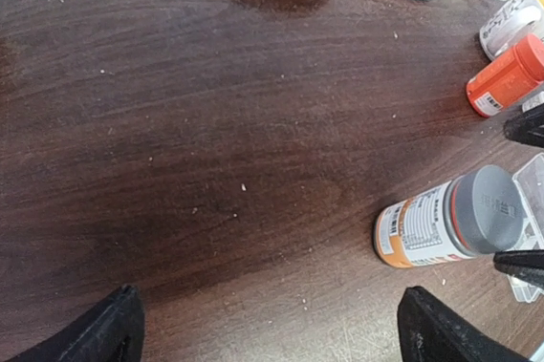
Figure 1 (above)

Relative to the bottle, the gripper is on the left.
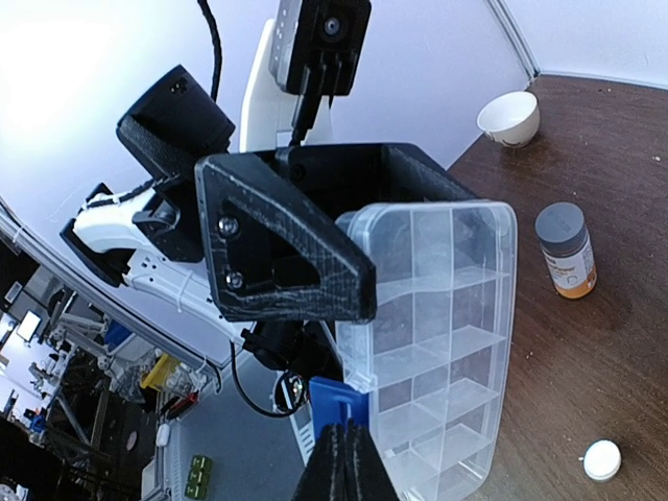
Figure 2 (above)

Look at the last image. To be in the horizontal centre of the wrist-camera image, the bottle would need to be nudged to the left.
